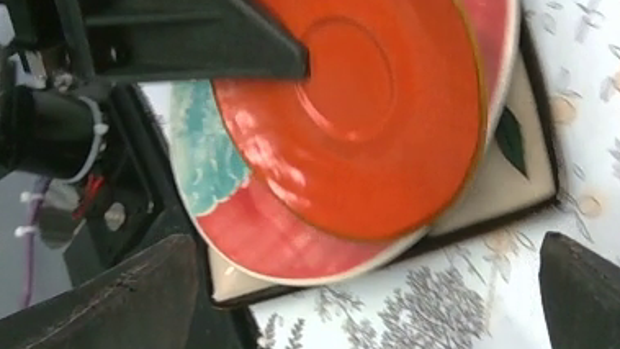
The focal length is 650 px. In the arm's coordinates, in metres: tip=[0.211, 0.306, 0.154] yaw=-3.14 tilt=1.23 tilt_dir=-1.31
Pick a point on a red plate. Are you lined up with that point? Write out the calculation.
Red plate: pixel (349, 71)
Where the gripper would land if lowered vertically: (575, 290)
Error right in the picture ≈ -0.040 m
Error up in the picture ≈ 0.070 m
Picture right, in the arm's axes = (cos(yaw), sin(yaw)) = (cos(-3.14), sin(-3.14)) = (-1.000, -0.002)
Picture up, in the arm's axes = (-sin(yaw), cos(yaw)) = (0.002, -1.000)
Move = error right × picture right + error up × picture up = -0.040 × (-1.000, -0.002) + 0.070 × (0.002, -1.000) = (0.040, -0.070) m
Target = tip + move = (0.211, 0.306) + (0.040, -0.070) = (0.251, 0.236) m
Length of the move = √(0.040² + (-0.070)²) = 0.081 m
Lined up (within 0.02 m)? 0.081 ≥ 0.02, so no
